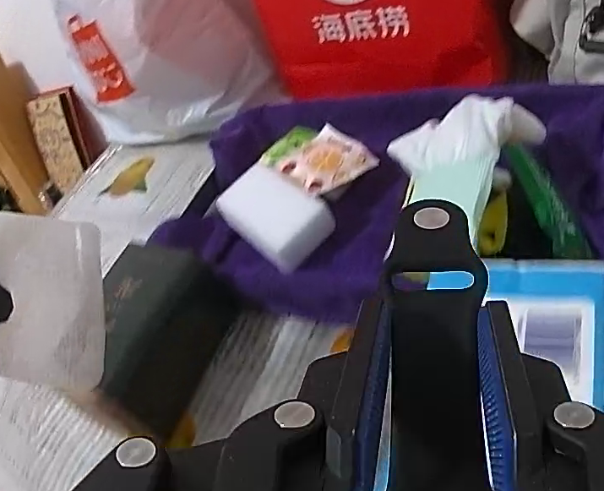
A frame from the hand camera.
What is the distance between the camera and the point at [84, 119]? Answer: 0.930 m
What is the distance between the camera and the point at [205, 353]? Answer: 0.339 m
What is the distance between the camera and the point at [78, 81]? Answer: 0.584 m
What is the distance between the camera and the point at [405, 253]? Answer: 0.134 m
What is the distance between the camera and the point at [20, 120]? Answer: 0.962 m
